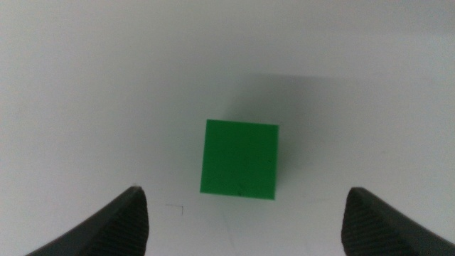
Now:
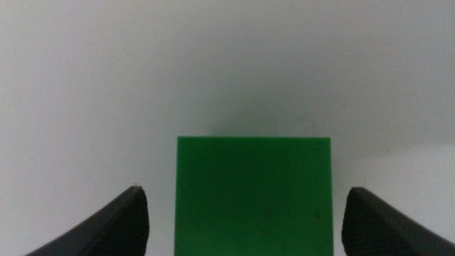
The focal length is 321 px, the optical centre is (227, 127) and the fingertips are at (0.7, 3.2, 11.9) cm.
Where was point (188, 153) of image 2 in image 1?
[211, 130]
